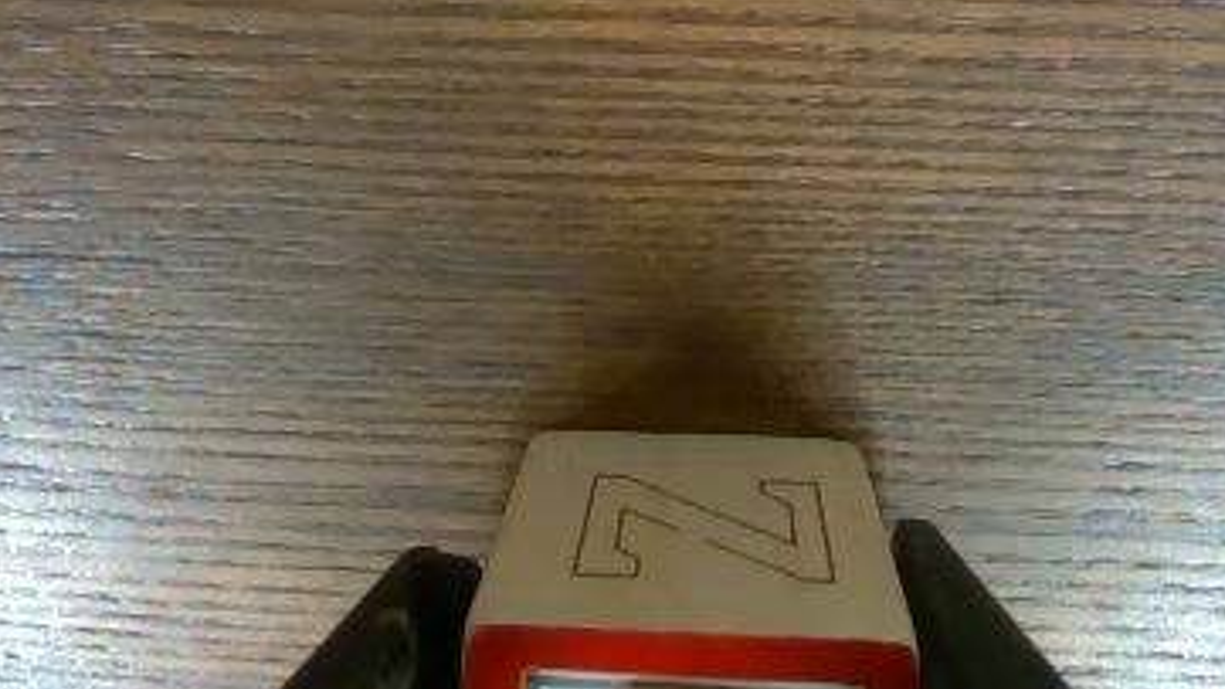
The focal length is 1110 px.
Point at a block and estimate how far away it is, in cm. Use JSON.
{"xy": [687, 632], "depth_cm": 7.4}
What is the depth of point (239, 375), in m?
0.103
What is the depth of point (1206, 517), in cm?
10.0
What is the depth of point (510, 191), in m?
0.098
